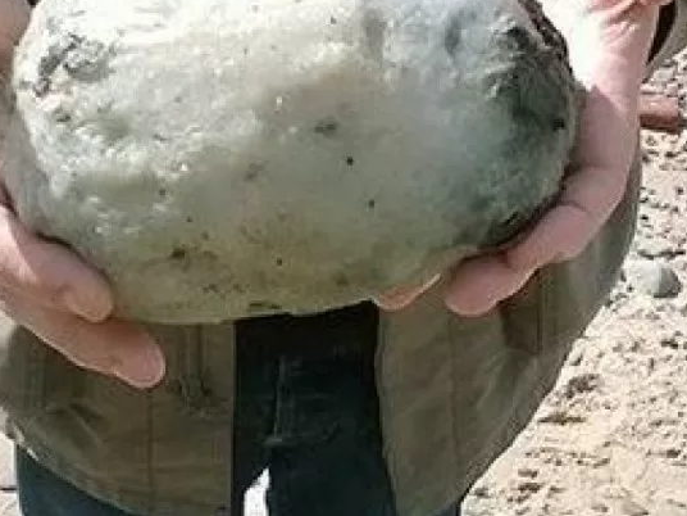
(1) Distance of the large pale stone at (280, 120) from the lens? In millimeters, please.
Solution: 1270 millimeters
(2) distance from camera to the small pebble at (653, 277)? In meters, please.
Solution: 2.123 meters
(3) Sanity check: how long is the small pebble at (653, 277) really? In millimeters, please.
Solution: 41 millimeters
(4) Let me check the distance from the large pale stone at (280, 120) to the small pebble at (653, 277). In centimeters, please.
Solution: 89.3 centimeters
